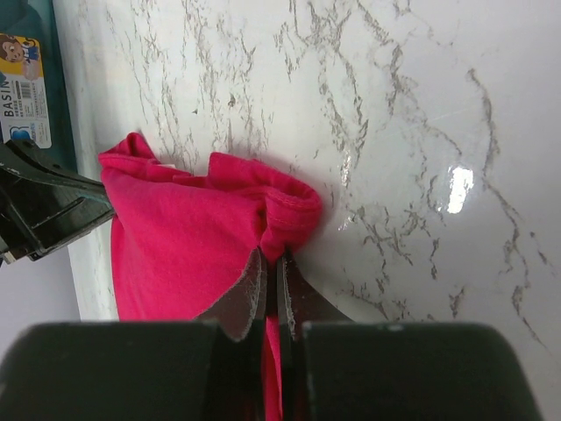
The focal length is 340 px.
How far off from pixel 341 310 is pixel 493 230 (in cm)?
6.5

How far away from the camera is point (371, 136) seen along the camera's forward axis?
11.0 centimetres

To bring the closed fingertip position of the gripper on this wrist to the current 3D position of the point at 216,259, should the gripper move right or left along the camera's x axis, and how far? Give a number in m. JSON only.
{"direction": "left", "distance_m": 0.030}

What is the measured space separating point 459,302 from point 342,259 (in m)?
0.043

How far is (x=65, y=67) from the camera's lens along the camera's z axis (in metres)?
0.412

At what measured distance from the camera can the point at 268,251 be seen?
13.7cm

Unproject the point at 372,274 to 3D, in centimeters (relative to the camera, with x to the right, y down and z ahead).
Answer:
(3.3, 2.2, 12.0)

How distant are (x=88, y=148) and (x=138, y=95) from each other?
19.0 cm

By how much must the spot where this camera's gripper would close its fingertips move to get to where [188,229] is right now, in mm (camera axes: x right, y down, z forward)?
(-48, -11, 38)

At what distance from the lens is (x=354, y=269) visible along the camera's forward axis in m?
0.125

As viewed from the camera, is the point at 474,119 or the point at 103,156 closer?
the point at 474,119

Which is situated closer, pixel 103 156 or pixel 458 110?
pixel 458 110

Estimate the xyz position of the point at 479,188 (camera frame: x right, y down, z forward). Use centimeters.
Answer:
(5.2, -0.6, 8.8)

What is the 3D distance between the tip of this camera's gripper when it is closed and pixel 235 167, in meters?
0.048

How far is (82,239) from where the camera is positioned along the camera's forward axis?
1.742ft

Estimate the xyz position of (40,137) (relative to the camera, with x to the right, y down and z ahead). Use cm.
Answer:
(-29.3, -9.1, 41.7)

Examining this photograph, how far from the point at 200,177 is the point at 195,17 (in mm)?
83

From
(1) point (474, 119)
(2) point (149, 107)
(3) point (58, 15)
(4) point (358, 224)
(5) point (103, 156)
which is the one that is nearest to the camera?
(1) point (474, 119)

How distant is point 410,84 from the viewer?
9.7cm

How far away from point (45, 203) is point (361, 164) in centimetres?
28.3

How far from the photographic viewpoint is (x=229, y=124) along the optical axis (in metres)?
0.169

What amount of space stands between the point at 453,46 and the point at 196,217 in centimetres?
13.5

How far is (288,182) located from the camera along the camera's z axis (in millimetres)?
140

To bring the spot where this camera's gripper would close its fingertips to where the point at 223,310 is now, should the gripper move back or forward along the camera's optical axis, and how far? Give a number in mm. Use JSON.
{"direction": "back", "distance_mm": 66}

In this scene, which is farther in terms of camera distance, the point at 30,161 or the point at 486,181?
the point at 30,161

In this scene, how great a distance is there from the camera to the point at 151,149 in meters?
0.252

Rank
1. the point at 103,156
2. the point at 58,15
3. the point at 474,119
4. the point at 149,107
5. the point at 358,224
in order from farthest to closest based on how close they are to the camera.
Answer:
the point at 58,15
the point at 103,156
the point at 149,107
the point at 358,224
the point at 474,119
